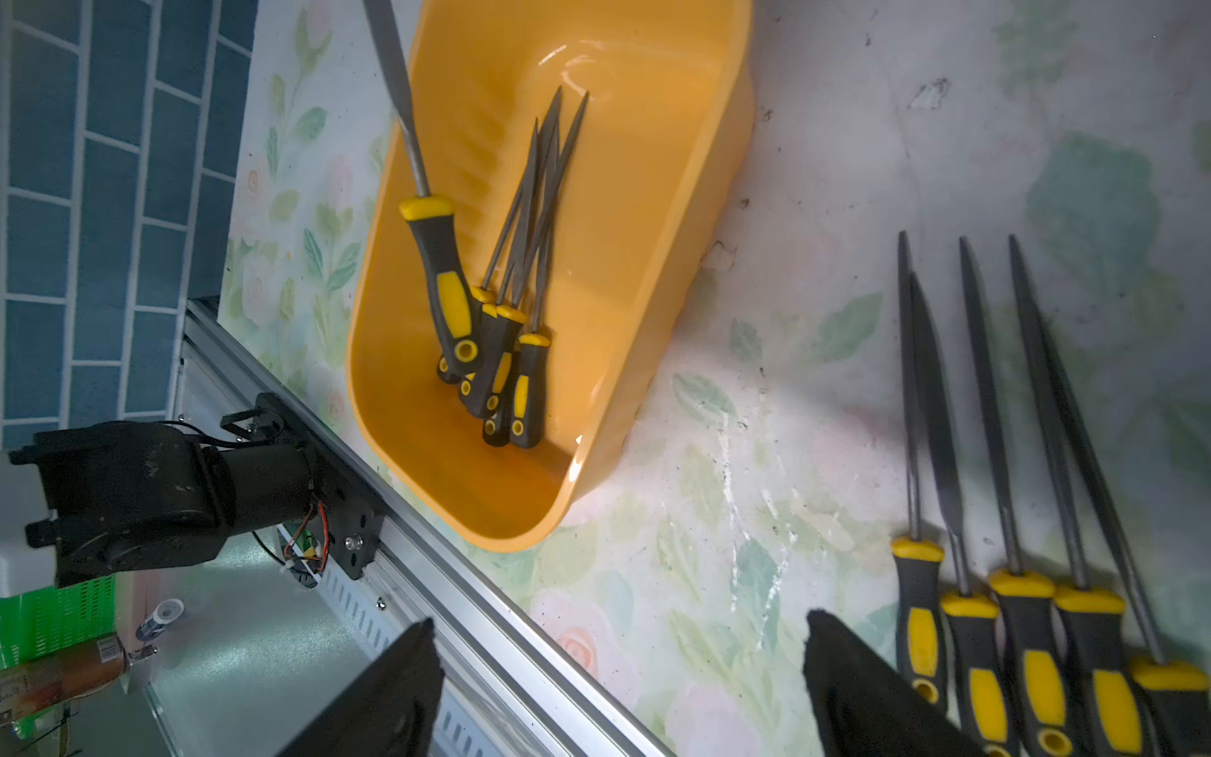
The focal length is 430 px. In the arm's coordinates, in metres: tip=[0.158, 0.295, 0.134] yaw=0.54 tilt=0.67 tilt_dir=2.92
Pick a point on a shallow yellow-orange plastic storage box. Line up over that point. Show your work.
Shallow yellow-orange plastic storage box: at (658, 56)
Spot straight below the gripper: (738, 497)
Error right in the image ≈ -0.040 m
Error up in the image ≈ 0.202 m
Image right, in the arm's axes = (cos(yaw), sin(yaw)) = (cos(0.54), sin(0.54)) = (0.858, 0.514)
Image up, in the arm's axes = (-sin(yaw), cos(yaw)) = (-0.514, 0.858)
Move = error right * image right + error up * image up = -0.040 * (0.858, 0.514) + 0.202 * (-0.514, 0.858) = (-0.138, 0.153) m
Target = tip + move = (0.158, 0.295) + (-0.138, 0.153) = (0.020, 0.448) m
Length of the move = sqrt((-0.138)^2 + 0.153^2) = 0.206 m
Lined up before moving (within 0.02 m)? 0.206 >= 0.02, so no
